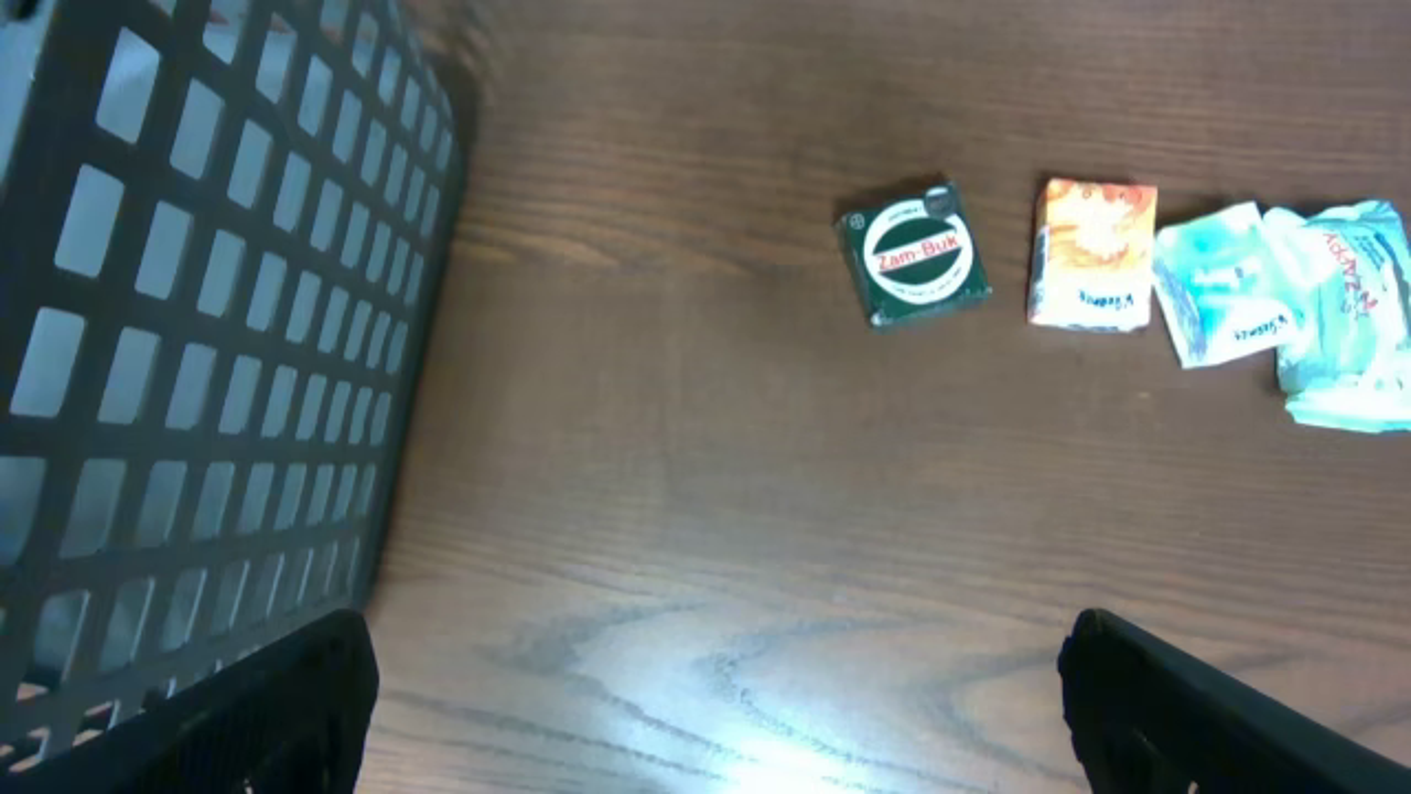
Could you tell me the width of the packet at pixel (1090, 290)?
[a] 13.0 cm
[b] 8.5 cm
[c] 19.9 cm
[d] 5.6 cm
[d] 5.6 cm
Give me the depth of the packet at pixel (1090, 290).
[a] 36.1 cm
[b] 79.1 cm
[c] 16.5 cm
[a] 36.1 cm
